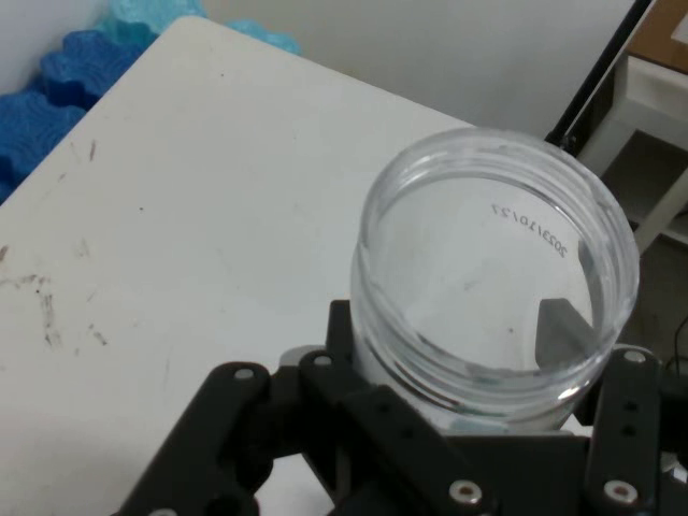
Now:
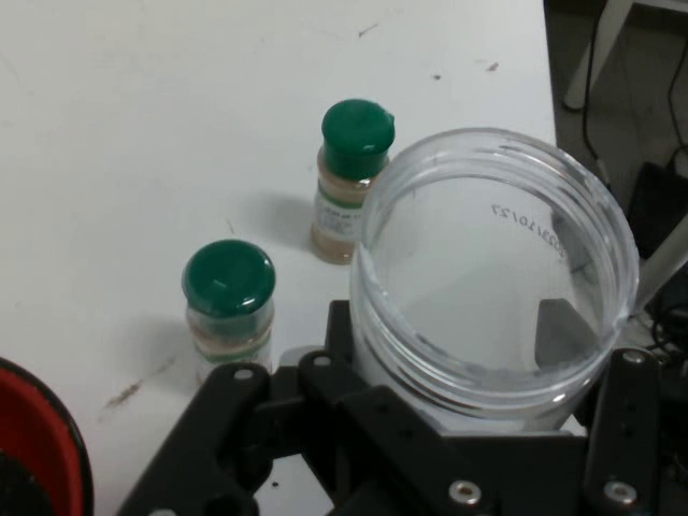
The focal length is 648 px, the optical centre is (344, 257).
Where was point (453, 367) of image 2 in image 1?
moved
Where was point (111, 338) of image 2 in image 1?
[283, 498]
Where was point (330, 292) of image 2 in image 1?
hidden
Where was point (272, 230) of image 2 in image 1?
hidden
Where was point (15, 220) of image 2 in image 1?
hidden
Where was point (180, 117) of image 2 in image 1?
hidden
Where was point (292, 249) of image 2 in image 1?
hidden
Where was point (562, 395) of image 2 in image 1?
moved
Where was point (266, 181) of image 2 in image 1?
hidden
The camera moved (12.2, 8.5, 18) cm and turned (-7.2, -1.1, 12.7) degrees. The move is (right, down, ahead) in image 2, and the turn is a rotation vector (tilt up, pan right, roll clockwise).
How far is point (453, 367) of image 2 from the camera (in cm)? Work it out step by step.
Match in image 1: it moved, so can't triangulate
Depth by eye ≈ 13.9 cm
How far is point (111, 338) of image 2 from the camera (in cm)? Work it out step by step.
Match in image 1: (283, 498)
Lens distortion: small
Corrected for the turn = (283, 498) rotated by (7.2, 1.1, -12.7) degrees = (341, 415)
Shift in x = 341 − 111 = 230 px
Pixels from centre = 341 − 344 = -3 px
Depth = (focal length × move right − pixels from centre × move ahead) ÷ shift = (648 × 12.2 − (-3) × 18) ÷ 230 = (7905.6 − (-54)) ÷ 230 = 7959.6 ÷ 230 = 34.6 cm
